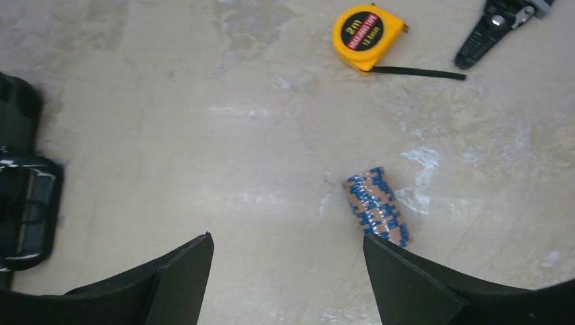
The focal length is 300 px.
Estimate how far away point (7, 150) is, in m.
0.350
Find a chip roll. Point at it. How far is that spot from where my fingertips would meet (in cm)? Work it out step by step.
Where the fingertips would meet: pixel (287, 238), depth ≈ 14.6 cm
Chip roll: pixel (377, 206), depth ≈ 23.5 cm
Forward = object depth - fingertip depth = 23.5 - 14.6 = 8.9 cm
Right of the fingertips ≈ 7.0 cm
Down from the fingertips ≈ -0.4 cm
Distance = √(forward² + right² + down²) = √(8.9² + 7.0² + (-0.4)²) = 11.3 cm
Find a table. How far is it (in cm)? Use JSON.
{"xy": [169, 136], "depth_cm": 34.0}
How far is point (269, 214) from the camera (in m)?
0.298
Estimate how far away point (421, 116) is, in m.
0.271
